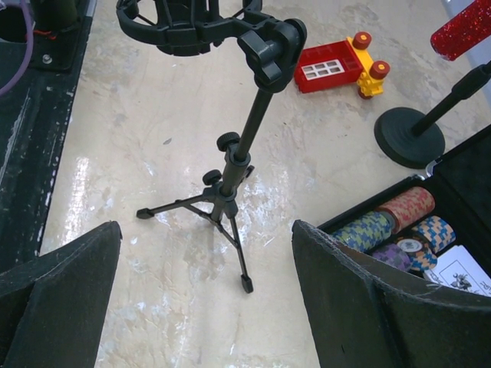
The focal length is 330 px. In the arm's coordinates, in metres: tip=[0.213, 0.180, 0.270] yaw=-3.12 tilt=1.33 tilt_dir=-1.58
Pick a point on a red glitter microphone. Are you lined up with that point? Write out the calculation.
Red glitter microphone: pixel (487, 14)
Going straight down, the gripper lands at: (178, 324)
Gap right in the image ≈ 0.289 m
Gap up in the image ≈ 0.263 m
Image right, in the arm's axes = (cos(yaw), sin(yaw)) = (cos(-3.12), sin(-3.12)) = (-1.000, -0.022)
Image up, in the arm's axes = (-sin(yaw), cos(yaw)) = (0.022, -1.000)
Move = gap right × image right + gap up × image up = 0.289 × (-1.000, -0.022) + 0.263 × (0.022, -1.000) = (-0.283, -0.269) m
Goal = tip + move = (0.213, 0.180) + (-0.283, -0.269) = (-0.070, -0.089) m
Distance to move = √((-0.283)² + (-0.269)²) = 0.390 m
Lined up (within 0.02 m)? 0.390 ≥ 0.02, so no
